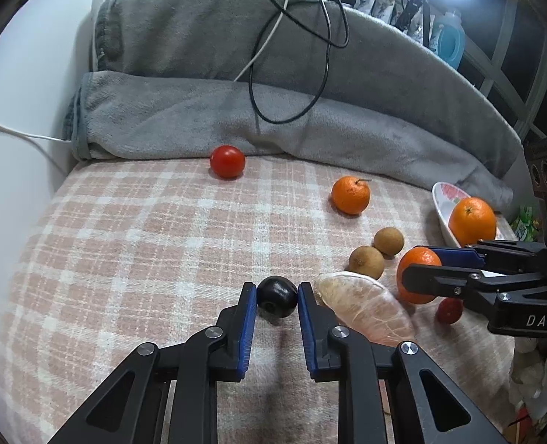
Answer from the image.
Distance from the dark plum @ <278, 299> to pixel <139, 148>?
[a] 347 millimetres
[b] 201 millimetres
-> [b]
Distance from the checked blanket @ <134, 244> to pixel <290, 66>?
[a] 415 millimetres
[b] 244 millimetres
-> [b]
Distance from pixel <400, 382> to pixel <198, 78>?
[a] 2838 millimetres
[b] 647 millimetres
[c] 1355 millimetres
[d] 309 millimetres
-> [d]
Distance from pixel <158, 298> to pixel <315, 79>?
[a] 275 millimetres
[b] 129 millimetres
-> [a]
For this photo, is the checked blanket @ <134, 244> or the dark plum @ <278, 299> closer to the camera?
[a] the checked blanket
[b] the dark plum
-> [b]
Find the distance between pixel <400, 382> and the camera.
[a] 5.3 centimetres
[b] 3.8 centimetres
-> [a]
